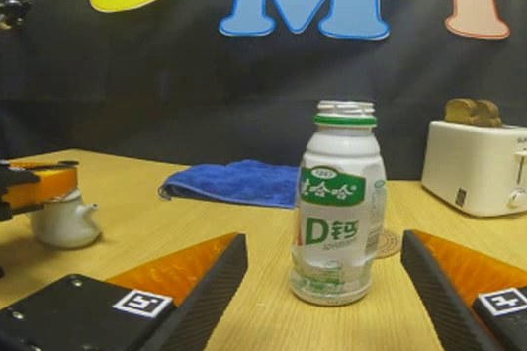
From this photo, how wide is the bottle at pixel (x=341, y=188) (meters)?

0.059

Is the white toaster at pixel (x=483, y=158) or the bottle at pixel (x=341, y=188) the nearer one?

bottle

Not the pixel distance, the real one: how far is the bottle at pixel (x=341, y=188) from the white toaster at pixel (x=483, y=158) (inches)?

11.6

